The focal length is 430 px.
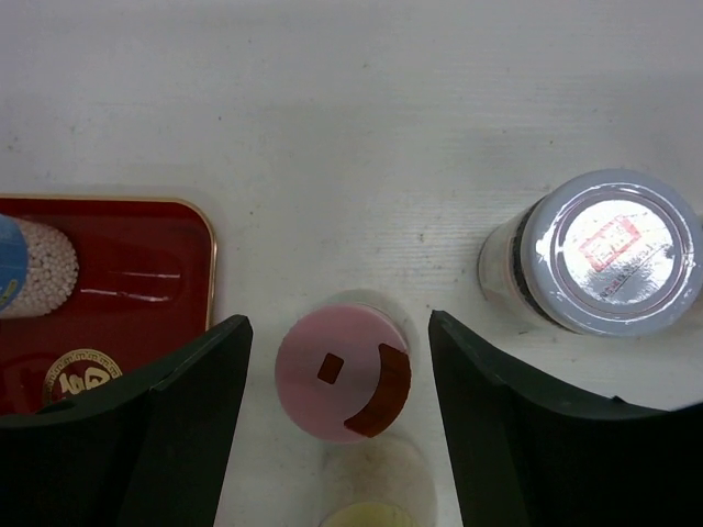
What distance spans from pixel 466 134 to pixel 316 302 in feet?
0.440

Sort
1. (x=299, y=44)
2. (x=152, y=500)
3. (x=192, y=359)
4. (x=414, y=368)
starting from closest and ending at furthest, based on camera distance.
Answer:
(x=152, y=500), (x=192, y=359), (x=414, y=368), (x=299, y=44)

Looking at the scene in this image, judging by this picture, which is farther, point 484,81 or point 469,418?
point 484,81

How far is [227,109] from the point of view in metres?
0.272

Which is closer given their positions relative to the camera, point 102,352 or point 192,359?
point 192,359

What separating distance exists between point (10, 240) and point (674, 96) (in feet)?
1.231

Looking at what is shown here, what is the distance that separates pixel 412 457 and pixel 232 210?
18.0 centimetres

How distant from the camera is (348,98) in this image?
0.266m

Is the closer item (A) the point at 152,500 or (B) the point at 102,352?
(A) the point at 152,500

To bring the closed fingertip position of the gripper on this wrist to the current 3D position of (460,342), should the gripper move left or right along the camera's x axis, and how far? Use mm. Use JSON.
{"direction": "right", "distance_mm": 32}

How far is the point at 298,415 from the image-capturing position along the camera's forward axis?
14.8 cm

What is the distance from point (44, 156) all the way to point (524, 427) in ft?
1.076

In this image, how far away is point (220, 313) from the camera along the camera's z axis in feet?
0.852

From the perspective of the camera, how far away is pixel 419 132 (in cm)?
26.0

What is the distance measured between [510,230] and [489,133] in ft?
0.304

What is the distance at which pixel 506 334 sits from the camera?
0.806ft

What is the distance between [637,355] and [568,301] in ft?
0.408

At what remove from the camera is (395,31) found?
26.7 cm

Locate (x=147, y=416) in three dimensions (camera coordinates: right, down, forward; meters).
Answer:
(-0.037, 0.027, 0.077)

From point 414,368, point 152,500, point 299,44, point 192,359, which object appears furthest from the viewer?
point 299,44

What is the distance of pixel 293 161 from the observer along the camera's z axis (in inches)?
10.42

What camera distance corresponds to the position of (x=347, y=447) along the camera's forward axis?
0.247 meters

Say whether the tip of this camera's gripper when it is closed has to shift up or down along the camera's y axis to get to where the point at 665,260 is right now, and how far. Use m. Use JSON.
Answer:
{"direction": "up", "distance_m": 0.022}

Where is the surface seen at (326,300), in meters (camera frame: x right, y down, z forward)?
(-0.016, 0.019, 0.255)

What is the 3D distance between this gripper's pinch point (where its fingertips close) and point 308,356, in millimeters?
16

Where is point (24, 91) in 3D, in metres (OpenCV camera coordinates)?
(-0.220, -0.117, 0.285)

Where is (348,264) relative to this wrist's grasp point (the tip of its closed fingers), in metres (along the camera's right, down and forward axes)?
(0.002, -0.021, 0.107)
